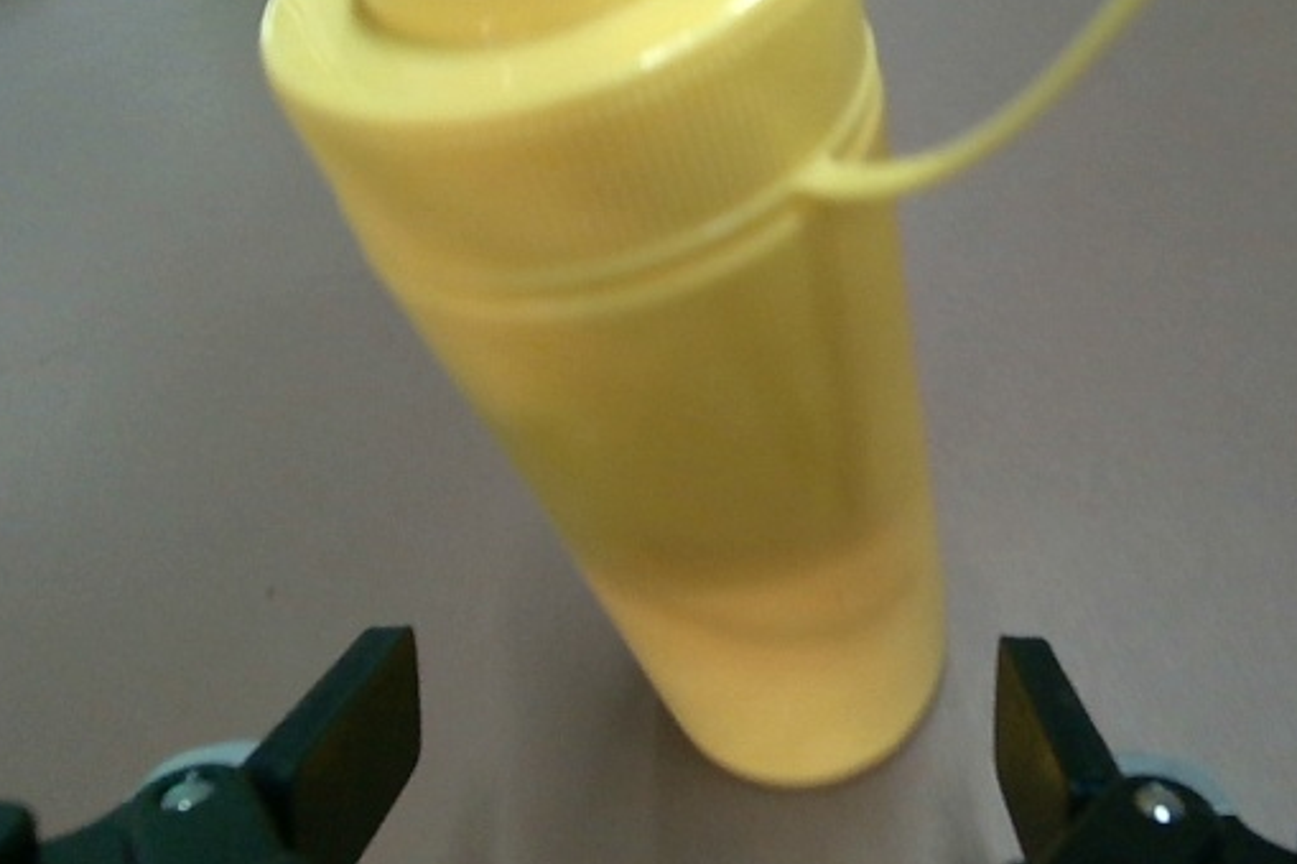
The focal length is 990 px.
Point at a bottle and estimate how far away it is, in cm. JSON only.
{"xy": [566, 44], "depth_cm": 8.3}
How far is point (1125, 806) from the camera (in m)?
0.104
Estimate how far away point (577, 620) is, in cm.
22.8
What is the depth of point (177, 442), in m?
0.292
